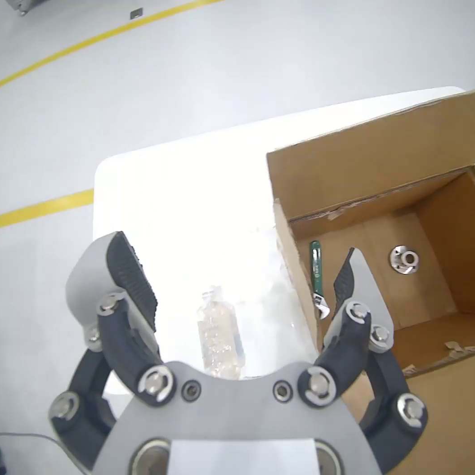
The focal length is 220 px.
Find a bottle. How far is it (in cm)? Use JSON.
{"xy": [221, 348], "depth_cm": 41.1}
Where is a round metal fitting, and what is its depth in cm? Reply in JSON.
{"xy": [403, 259], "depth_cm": 40.3}
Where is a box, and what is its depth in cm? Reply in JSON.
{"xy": [378, 185], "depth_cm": 28.6}
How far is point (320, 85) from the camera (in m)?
1.217
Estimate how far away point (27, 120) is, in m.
1.515
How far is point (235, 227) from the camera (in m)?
0.489
